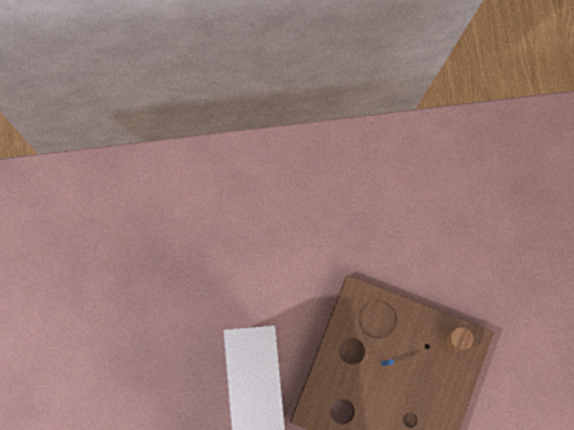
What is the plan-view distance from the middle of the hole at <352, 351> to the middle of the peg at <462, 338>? 10.1 cm.
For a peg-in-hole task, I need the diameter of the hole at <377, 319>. 3.7 cm.
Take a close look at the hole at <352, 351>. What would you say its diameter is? 2.6 cm.
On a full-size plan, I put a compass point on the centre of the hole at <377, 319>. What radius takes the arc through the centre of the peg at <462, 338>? 7.8 cm.
